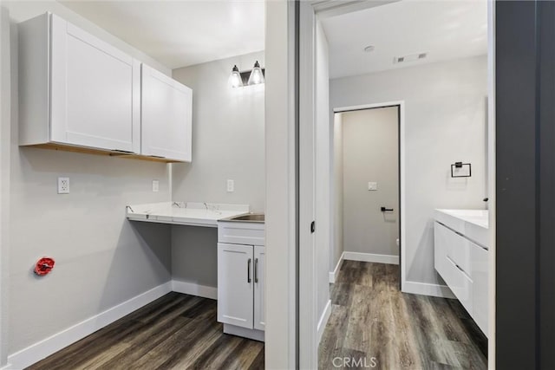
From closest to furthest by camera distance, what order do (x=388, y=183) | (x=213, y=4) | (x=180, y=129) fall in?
(x=213, y=4)
(x=180, y=129)
(x=388, y=183)

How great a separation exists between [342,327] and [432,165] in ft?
6.14

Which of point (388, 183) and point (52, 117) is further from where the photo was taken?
point (388, 183)

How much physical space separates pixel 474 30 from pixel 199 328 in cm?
335

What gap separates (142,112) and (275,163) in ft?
4.97

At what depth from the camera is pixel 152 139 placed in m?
2.26

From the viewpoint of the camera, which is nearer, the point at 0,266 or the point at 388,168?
the point at 0,266

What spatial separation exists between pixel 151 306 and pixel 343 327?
5.91 ft

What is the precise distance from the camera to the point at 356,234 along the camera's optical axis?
404 cm

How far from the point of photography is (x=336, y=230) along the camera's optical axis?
3379mm

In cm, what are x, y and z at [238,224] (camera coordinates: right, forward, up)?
(-29, 194, -30)

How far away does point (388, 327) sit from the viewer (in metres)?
2.07

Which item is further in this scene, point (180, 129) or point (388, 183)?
point (388, 183)

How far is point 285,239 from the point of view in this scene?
128 cm

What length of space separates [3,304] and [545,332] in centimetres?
266

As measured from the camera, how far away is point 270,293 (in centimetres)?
131

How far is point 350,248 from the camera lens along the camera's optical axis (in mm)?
4070

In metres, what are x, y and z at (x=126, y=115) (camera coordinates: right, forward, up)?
(-1.19, 2.03, 0.55)

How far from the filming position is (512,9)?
938 millimetres

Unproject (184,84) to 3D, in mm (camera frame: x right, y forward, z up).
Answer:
(-1033, 2850, 1115)

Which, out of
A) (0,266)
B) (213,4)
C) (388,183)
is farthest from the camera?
(388,183)

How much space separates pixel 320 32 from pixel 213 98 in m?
1.29

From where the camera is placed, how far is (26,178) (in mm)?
1672
